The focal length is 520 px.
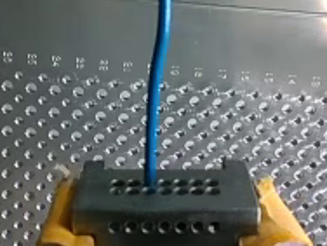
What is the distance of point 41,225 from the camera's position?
0.483 metres

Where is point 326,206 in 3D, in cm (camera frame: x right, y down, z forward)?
(14.9, 7.7, 48.3)

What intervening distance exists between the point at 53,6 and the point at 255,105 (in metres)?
0.188

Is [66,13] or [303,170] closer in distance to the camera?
[66,13]

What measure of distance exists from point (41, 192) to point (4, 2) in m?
0.168

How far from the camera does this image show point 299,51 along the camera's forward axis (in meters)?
0.437

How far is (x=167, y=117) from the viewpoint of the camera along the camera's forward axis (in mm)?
453

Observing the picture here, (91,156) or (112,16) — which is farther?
(91,156)

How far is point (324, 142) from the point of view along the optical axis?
462mm

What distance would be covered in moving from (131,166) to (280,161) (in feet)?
0.436

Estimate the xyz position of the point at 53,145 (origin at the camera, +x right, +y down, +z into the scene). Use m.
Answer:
(-0.097, 0.020, 0.458)

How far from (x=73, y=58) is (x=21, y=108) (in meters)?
0.064

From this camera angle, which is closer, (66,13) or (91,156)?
(66,13)

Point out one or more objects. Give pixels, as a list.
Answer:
- blue cable (164, 32)

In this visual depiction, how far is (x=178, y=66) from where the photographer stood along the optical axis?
439mm

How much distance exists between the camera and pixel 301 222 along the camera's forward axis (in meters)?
0.487

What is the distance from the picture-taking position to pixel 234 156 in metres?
0.464

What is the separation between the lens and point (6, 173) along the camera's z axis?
46.8 cm
